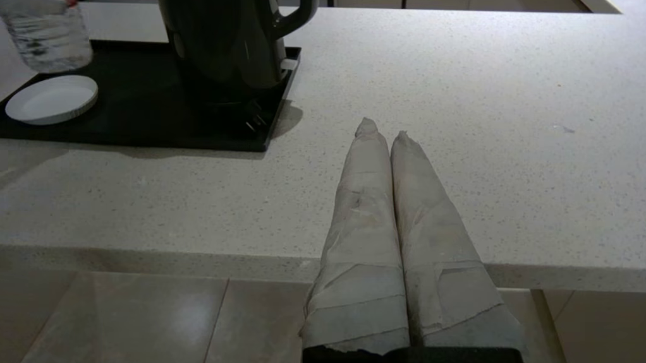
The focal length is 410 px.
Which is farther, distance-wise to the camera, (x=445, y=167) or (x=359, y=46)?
(x=359, y=46)

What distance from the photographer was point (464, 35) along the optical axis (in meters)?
0.650

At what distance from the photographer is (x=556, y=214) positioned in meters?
0.372

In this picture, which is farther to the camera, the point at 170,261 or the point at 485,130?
the point at 485,130

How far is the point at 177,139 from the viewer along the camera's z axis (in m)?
0.443

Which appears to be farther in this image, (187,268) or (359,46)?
(359,46)

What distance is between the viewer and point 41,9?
390 millimetres

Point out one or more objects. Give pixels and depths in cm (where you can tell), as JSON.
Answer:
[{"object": "bottle", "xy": [45, 33]}, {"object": "white saucer", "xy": [52, 98], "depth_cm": 50.1}, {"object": "tray", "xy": [138, 119], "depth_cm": 48.6}]

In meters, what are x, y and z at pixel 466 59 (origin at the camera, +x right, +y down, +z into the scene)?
(0.218, -0.186, 0.594)

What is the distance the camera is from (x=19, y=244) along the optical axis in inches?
14.37

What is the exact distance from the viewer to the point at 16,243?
36.6 centimetres

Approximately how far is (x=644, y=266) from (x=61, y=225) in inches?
20.43

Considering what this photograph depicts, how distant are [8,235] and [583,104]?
2.126ft

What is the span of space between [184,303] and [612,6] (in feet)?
4.287

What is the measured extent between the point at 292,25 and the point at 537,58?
0.382 meters

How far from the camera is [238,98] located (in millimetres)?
500

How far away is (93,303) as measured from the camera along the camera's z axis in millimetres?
1252

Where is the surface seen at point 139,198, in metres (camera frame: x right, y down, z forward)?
(-0.174, 0.016, 0.398)
